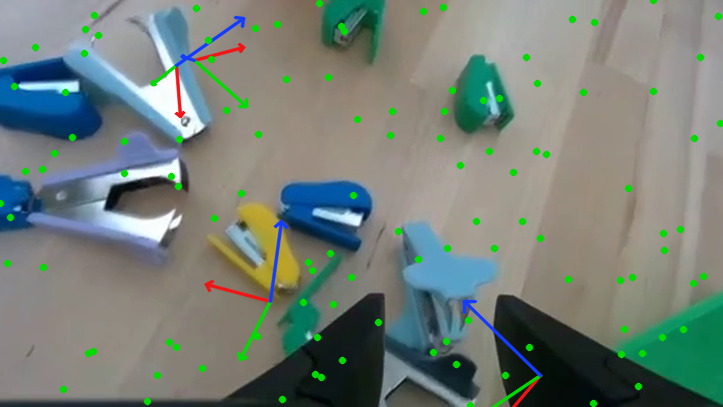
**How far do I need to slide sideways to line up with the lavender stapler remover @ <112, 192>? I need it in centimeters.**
left by 12.7

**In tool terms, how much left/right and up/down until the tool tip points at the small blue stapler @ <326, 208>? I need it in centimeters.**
left by 4.4; up by 0.3

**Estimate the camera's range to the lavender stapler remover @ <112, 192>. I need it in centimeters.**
17.1

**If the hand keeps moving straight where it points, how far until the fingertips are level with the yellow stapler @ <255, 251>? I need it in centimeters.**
6.6

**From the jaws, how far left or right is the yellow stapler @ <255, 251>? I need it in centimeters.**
left by 7.1

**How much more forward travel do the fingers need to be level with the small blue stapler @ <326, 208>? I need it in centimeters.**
8.5

